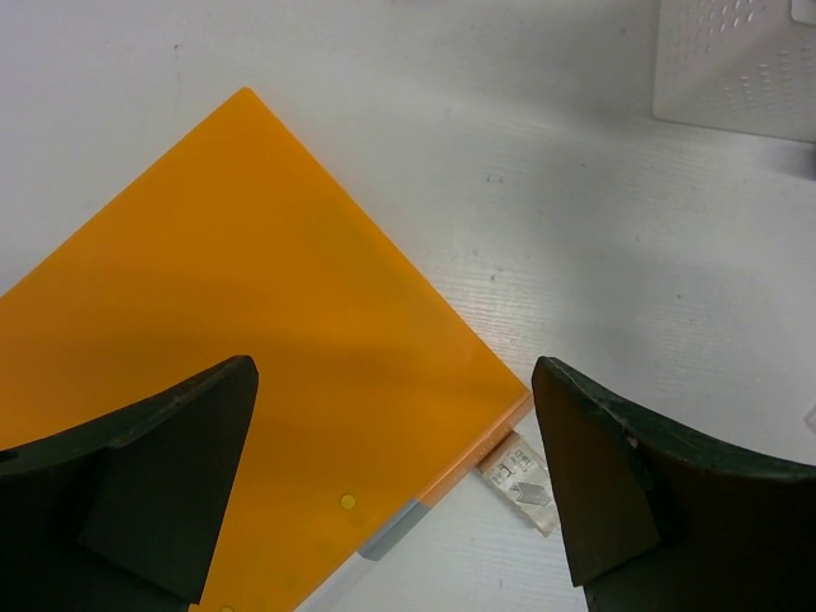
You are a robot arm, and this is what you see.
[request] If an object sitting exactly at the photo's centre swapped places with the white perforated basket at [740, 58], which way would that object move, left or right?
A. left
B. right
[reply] B
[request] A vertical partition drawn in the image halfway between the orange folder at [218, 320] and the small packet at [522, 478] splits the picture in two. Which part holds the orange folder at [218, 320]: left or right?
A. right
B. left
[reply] B
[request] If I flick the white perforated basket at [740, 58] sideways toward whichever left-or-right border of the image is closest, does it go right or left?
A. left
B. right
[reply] B
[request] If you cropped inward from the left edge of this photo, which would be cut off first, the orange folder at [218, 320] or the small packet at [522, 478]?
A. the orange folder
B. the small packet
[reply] A
